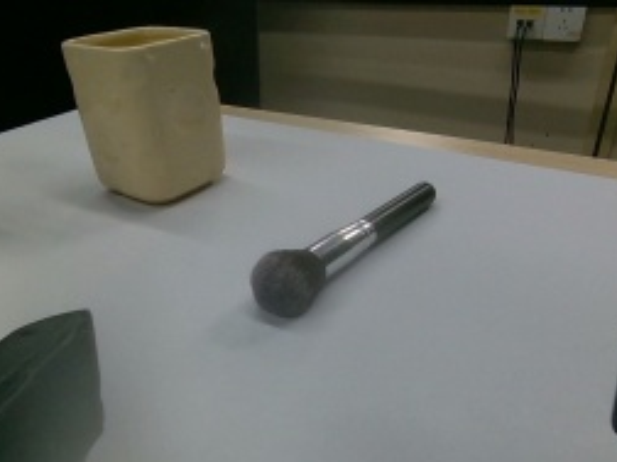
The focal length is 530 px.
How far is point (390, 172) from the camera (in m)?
0.419
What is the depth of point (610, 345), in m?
0.237
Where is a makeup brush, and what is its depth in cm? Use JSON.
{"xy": [292, 272], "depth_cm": 25.7}
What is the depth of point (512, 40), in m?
1.328
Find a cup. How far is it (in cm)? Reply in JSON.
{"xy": [140, 69], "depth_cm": 33.3}
